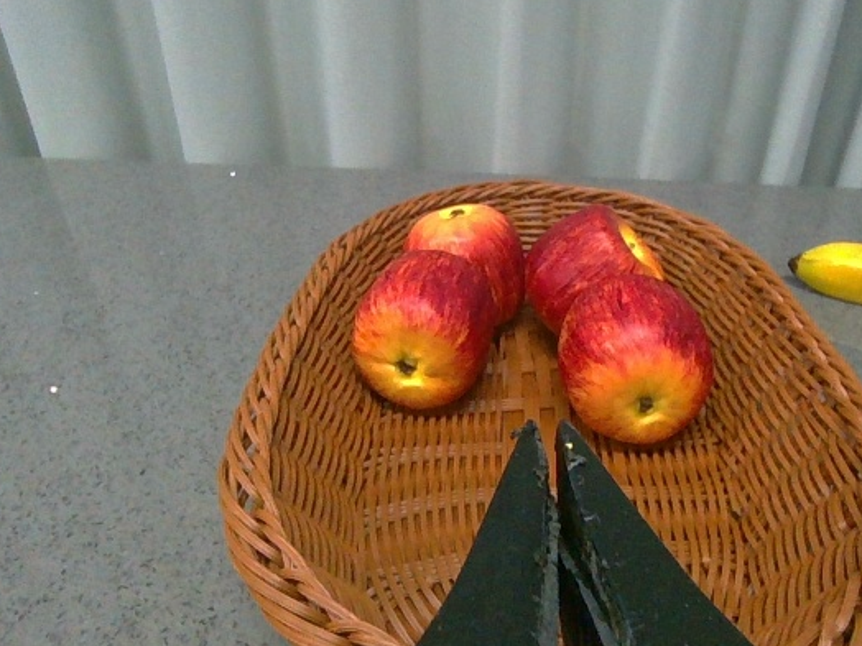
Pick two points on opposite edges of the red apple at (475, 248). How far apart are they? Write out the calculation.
Physical size ≈ 6.4 cm
Edges: (431, 212), (524, 289)
Apparent size = √((524 − 431)² + (289 − 212)²) = 121 px
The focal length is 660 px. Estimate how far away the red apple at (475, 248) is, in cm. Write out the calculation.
Distance from the camera = focal length × physical size ÷ apparent size = 660 × 6.4 ÷ 121 = 34.9 cm
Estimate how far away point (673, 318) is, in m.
0.268
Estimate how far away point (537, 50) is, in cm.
57.6
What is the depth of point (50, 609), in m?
0.236
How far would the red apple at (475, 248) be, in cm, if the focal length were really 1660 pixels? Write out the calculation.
Distance from the camera = focal length × physical size ÷ apparent size = 1660 × 6.4 ÷ 121 = 87.8 cm
